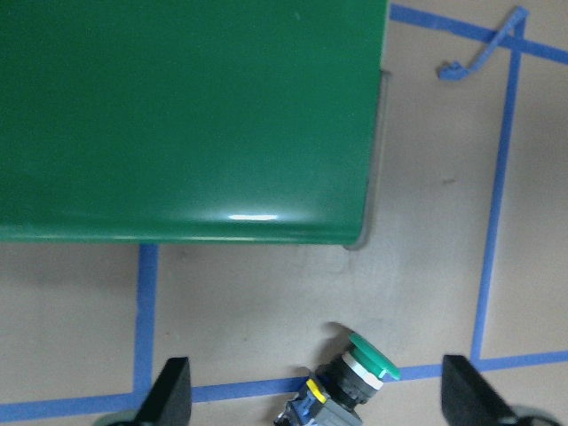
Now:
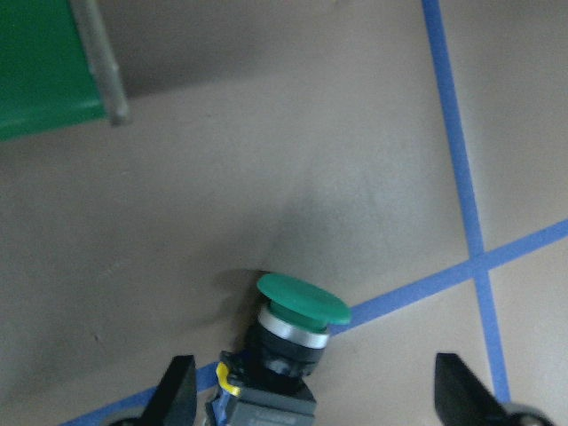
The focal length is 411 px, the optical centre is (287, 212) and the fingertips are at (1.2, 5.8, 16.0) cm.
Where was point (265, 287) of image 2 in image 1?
[354, 340]
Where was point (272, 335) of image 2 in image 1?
[351, 370]
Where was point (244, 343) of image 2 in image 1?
[326, 370]
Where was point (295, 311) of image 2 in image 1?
[372, 362]
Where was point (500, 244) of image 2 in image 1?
[493, 357]
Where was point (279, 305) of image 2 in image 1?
[361, 353]
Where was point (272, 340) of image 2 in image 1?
[350, 373]
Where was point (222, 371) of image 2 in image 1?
[313, 384]
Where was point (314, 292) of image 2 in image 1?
[378, 352]
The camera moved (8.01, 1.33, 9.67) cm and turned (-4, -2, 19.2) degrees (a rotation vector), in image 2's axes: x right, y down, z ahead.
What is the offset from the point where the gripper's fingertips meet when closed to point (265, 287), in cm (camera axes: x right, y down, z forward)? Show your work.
Same point in image 1: (354, 340)
Lens distortion: small
Corrected for the turn = (354, 340) rotated by (4, 2, -19.2) degrees = (401, 280)
Disparity in x = 401 - 265 = 136 px
Pixels from centre = 401 - 287 = 114 px
Depth = (focal length * move right - pixels from centre * move ahead) / disparity = (411 * 8.01 - 114 * 9.67) / 136 = (3292.11 - 1102.38) / 136 = 2189.73 / 136 = 16.1 cm
Right of the camera = (x - centre x) * depth / focal length = (265 - 287) * 16.1 / 411 = -0.9 cm
Down from the camera = (y - centre y) * depth / focal length = (287 - 212) * 16.1 / 411 = 2.9 cm
Offset = (right, down, depth) - fingertips = (-0.9, 2.9, 16.1) - (1.2, 5.8, 16.0) = (-2.1, -2.9, 0.1) cm
If I closed now, would that point be between the fingertips? no
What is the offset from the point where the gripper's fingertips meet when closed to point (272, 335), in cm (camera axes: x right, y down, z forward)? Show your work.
Same point in image 1: (351, 370)
Lens distortion: small
Corrected for the turn = (351, 370) rotated by (4, 2, -19.2) degrees = (407, 308)
Disparity in x = 407 - 272 = 135 px
Pixels from centre = 407 - 287 = 120 px
Depth = (focal length * move right - pixels from centre * move ahead) / disparity = (411 * 8.01 - 120 * 9.67) / 135 = (3292.11 - 1160.4) / 135 = 2131.71 / 135 = 15.8 cm
Right of the camera = (x - centre x) * depth / focal length = (272 - 287) * 15.8 / 411 = -0.6 cm
Down from the camera = (y - centre y) * depth / focal length = (335 - 212) * 15.8 / 411 = 4.7 cm
Offset = (right, down, depth) - fingertips = (-0.6, 4.7, 15.8) - (1.2, 5.8, 16.0) = (-1.8, -1.1, -0.2) cm
If I closed now, would that point be between the fingertips? maybe
